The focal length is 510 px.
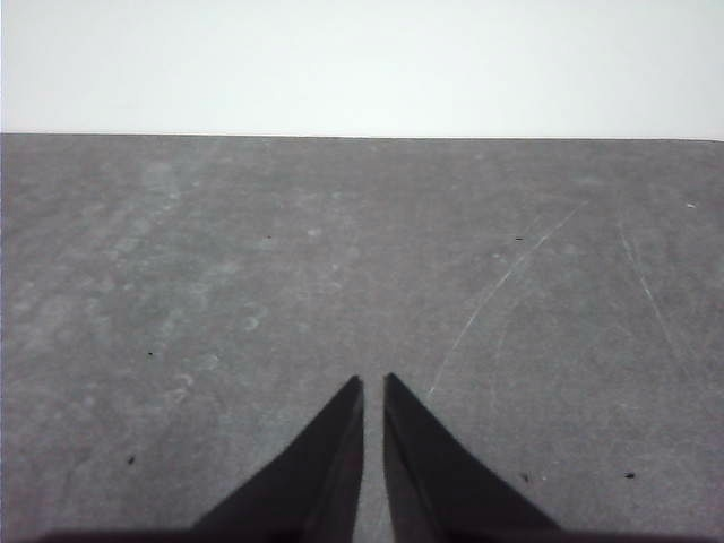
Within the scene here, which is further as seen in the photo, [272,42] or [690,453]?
[272,42]

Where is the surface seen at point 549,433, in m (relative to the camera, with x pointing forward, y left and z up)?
(0.279, -0.097, -0.089)

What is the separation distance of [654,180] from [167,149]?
0.589 m

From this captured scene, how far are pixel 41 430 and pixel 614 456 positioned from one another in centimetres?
30.3

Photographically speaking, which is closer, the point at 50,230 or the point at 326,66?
the point at 50,230

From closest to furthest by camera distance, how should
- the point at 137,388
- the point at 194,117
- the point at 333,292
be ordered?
1. the point at 137,388
2. the point at 333,292
3. the point at 194,117

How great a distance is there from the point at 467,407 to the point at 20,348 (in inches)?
11.13

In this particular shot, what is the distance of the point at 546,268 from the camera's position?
42.6cm

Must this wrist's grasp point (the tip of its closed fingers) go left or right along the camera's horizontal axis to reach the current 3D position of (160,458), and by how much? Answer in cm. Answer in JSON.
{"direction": "left", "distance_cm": 10.8}

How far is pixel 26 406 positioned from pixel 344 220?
0.295m

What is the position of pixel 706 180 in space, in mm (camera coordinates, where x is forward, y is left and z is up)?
(596, -390, 105)

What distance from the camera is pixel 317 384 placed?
307 millimetres

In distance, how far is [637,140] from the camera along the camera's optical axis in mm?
710

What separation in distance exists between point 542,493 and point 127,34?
666 mm

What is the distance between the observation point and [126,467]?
0.254m

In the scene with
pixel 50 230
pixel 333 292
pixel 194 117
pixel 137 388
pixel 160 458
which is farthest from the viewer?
pixel 194 117

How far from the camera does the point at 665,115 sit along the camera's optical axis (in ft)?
2.244

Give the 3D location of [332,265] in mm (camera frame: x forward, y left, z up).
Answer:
(422, 32, 4)

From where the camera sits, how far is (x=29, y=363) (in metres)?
0.316

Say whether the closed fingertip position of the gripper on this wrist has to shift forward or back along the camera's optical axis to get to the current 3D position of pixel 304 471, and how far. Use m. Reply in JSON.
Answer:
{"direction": "back", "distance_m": 0.043}

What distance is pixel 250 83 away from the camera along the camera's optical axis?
0.657 metres

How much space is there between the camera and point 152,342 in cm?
33.6

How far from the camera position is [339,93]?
2.186 ft

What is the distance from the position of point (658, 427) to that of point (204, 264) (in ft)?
1.111

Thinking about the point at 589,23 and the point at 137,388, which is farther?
the point at 589,23

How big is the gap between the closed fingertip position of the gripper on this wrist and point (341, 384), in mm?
189

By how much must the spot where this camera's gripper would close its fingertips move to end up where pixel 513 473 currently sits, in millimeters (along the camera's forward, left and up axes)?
(134, -70, -73)
